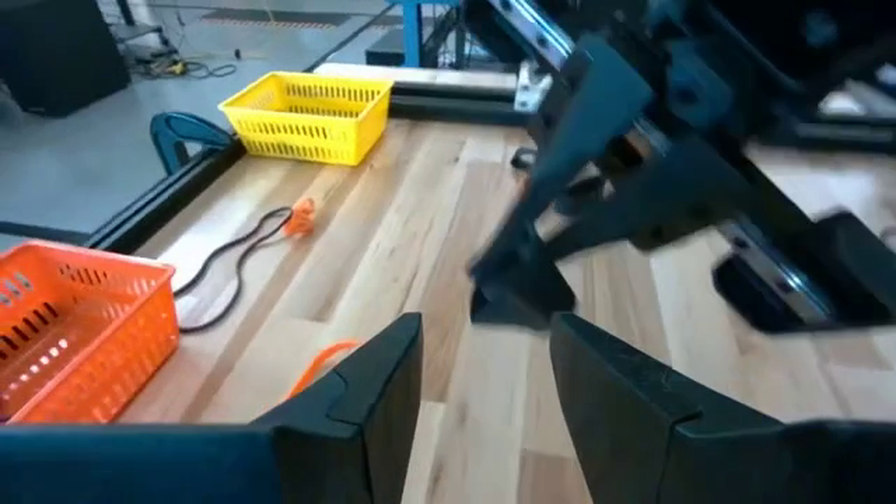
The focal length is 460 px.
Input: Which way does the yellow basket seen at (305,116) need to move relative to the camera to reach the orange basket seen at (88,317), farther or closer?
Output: closer
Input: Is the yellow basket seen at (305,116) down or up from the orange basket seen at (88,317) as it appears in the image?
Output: up
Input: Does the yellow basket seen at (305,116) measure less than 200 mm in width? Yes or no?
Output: yes
